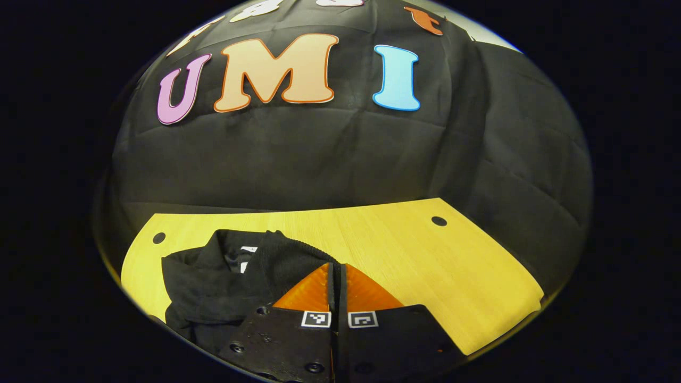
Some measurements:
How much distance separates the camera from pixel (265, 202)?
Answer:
Roughly 490 millimeters
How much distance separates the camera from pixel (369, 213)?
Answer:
Roughly 463 millimeters
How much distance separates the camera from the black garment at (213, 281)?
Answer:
Roughly 189 millimeters
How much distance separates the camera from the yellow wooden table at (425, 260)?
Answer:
Roughly 292 millimeters
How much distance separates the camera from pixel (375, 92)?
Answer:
Roughly 385 millimeters
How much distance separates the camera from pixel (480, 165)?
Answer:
Roughly 417 millimeters
